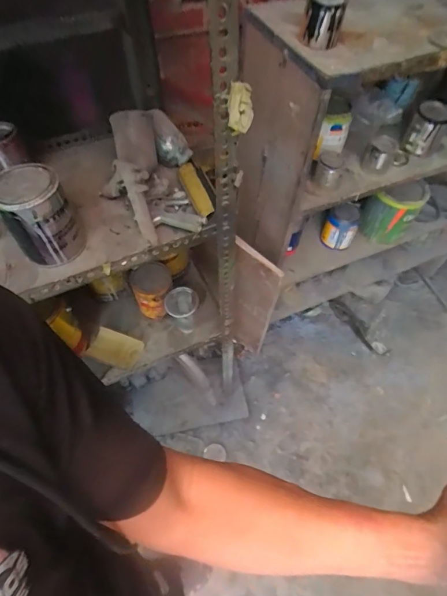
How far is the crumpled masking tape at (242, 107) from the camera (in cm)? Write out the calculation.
Opposite edges: (239, 81), (240, 134)
Actual size ~ 6.8 cm
Apparent size = sqrt((240 - 239)**2 + (134 - 81)**2) = 53 px
Focal length ~ 360 px
Distance = focal length * actual size / apparent size = 360 * 6.8 / 53 = 46.2 cm
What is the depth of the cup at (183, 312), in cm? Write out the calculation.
Opposite edges: (182, 286), (183, 332)
Actual size ~ 12.3 cm
Apparent size = sqrt((183 - 182)**2 + (332 - 286)**2) = 46 px
Distance = focal length * actual size / apparent size = 360 * 12.3 / 46 = 96.3 cm
